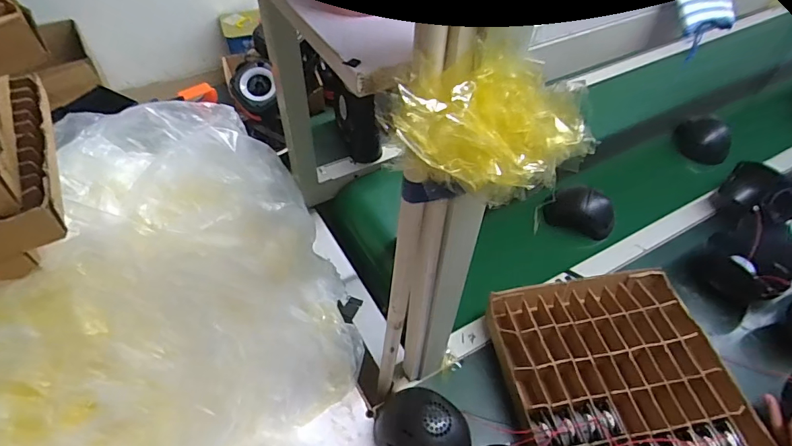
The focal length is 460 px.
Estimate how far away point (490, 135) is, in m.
0.260
